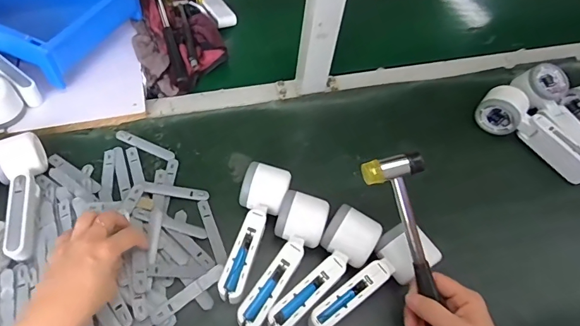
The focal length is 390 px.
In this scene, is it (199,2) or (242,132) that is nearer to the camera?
(242,132)

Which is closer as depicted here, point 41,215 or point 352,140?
point 41,215

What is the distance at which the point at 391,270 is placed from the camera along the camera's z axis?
0.454 m

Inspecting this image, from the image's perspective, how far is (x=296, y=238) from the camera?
46.5 centimetres

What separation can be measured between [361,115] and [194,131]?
249mm

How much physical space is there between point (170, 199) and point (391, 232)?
275mm

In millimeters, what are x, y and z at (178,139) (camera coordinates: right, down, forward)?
(-165, -34, 562)

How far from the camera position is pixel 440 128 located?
2.066ft

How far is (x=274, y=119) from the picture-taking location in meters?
0.600

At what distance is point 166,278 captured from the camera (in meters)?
0.452

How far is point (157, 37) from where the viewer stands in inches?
25.48

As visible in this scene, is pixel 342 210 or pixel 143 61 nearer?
pixel 342 210

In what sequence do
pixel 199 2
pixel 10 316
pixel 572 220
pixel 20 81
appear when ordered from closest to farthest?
1. pixel 10 316
2. pixel 20 81
3. pixel 572 220
4. pixel 199 2

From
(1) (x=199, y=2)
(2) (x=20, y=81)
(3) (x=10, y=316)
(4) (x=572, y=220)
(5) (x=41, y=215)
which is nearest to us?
(3) (x=10, y=316)

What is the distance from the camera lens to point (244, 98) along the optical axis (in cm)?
62.6

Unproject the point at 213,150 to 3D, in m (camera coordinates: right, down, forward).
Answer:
(-0.113, -0.019, 0.562)

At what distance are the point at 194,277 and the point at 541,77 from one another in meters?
0.593

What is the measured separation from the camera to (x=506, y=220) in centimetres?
60.4

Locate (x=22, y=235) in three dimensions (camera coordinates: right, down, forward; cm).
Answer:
(-31.1, 8.4, 43.1)

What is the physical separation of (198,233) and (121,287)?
10.5cm

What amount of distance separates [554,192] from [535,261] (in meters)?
0.106

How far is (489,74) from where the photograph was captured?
2.326ft

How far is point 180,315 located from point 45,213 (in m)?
0.213
